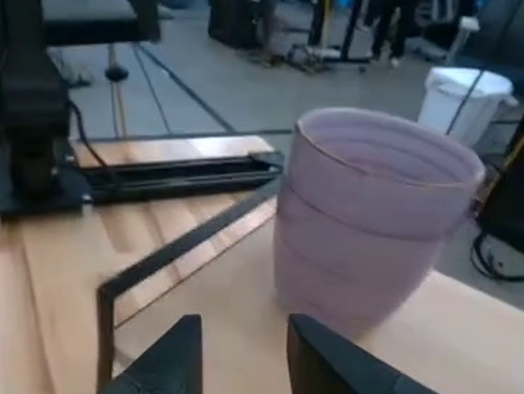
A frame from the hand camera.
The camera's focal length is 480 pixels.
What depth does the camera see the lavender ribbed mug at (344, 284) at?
~9.2 inches.
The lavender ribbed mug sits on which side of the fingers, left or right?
Right.
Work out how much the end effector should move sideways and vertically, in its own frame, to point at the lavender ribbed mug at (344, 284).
2.3 inches right; 1.7 inches down.
